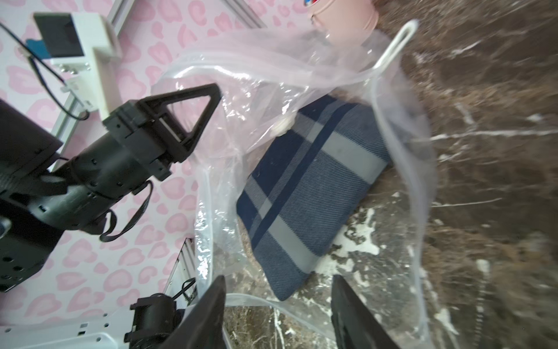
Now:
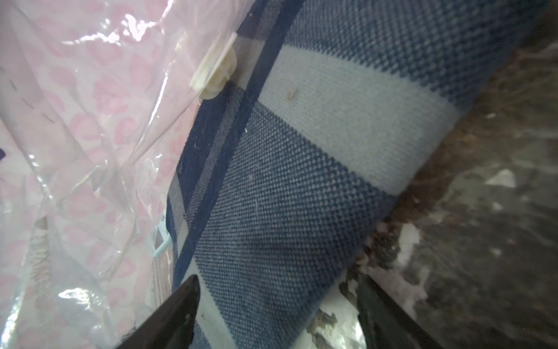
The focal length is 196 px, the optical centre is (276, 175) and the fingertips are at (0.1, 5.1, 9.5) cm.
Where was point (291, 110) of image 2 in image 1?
[338, 155]
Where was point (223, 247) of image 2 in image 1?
[300, 207]
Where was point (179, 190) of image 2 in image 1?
[257, 186]
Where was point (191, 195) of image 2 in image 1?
[273, 187]
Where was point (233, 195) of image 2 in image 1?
[307, 185]
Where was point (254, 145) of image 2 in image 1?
[319, 166]
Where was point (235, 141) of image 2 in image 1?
[308, 163]
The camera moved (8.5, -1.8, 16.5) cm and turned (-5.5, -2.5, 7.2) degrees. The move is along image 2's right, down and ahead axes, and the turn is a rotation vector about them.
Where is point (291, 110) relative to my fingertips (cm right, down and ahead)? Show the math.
Same point in image 1: (338, 155)
Lens distortion: small
With the camera's turn undone = (338, 155) rotated by (5.5, 2.5, -7.2) degrees = (344, 127)
Disparity in x = 344 - 291 = 53 px
Pixels from centre = 344 - 276 = 68 px
Depth = (focal length * move right - pixels from centre * move ahead) / disparity = (196 * 8.5 - 68 * 16.5) / 53 = (1666 - 1122) / 53 = 544 / 53 = 10.3 cm
Right of the camera ~ 0.8 cm
Down from the camera ~ -3.2 cm
Offset = (right, down, depth) - fingertips = (0.8, -3.2, 10.3) - (0.1, 5.1, 9.5) = (0.7, -8.3, 0.8) cm
Between the fingers? no
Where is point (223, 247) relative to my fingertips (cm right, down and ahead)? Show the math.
Same point in image 1: (300, 207)
Lens distortion: small
With the camera's turn undone = (300, 207) rotated by (5.5, 2.5, -7.2) degrees = (311, 184)
Disparity in x = 311 - 223 = 88 px
Pixels from centre = 311 - 276 = 35 px
Depth = (focal length * move right - pixels from centre * move ahead) / disparity = (196 * 8.5 - 35 * 16.5) / 88 = (1666 - 577.5) / 88 = 1088.5 / 88 = 12.4 cm
Right of the camera ~ -3.4 cm
Down from the camera ~ 4.3 cm
Offset = (right, down, depth) - fingertips = (-3.4, 4.3, 12.4) - (0.1, 5.1, 9.5) = (-3.5, -0.8, 2.9) cm
Between the fingers? no
